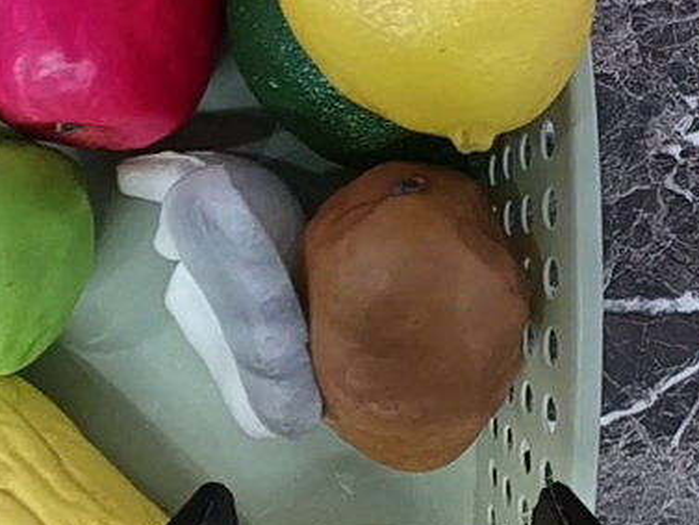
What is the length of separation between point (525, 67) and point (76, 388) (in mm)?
178

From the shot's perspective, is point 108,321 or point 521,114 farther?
point 108,321

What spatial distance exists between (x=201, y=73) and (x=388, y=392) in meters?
0.093

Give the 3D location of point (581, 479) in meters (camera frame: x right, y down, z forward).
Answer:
(0.045, 0.044, 0.117)

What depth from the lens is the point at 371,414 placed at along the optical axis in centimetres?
13.3

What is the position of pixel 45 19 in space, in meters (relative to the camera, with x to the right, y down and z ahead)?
(-0.072, -0.055, 0.129)

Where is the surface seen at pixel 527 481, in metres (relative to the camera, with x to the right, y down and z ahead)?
(0.042, 0.054, 0.145)

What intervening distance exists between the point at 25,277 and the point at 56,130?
3.9 cm

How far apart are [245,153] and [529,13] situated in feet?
0.423

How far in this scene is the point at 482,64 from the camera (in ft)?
0.284

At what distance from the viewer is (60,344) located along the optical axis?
0.199m

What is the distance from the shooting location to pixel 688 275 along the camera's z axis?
199 millimetres

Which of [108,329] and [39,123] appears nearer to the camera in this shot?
[39,123]

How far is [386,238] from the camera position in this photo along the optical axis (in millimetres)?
123

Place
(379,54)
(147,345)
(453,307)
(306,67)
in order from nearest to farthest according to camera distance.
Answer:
1. (379,54)
2. (453,307)
3. (306,67)
4. (147,345)

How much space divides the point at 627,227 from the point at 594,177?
3.75 inches

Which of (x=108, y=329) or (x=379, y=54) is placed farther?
(x=108, y=329)

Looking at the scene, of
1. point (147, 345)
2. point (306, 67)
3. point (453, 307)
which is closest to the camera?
point (453, 307)

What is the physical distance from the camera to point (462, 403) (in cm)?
12.9

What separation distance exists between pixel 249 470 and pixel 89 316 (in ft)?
0.236

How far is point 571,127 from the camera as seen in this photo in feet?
0.388

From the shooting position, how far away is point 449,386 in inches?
4.97

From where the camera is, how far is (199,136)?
7.75 inches
